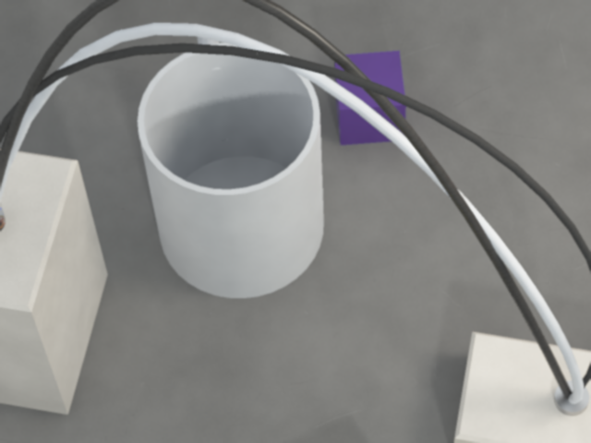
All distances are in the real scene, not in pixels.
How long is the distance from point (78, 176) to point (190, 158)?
0.401 feet

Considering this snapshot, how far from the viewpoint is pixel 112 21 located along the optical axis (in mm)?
1049

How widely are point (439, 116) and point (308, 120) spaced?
0.250 meters

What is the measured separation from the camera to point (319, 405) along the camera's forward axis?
0.921 meters

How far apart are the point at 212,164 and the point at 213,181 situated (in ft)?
0.036

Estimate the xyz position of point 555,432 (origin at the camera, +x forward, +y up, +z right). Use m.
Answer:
(0.877, -0.104, 0.129)

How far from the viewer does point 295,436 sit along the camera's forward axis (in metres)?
0.913

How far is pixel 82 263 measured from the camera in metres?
0.902

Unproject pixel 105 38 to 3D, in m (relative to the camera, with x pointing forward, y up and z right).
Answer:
(0.750, 0.078, -0.080)

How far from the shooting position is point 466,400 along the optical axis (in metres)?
0.887

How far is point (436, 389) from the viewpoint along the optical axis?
92.4cm

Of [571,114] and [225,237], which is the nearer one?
[225,237]

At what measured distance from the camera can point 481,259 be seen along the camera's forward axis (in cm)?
96.1

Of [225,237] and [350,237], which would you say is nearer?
[225,237]

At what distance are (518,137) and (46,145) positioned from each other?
10.53 inches

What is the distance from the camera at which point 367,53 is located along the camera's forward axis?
3.238ft

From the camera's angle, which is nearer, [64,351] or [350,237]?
[64,351]
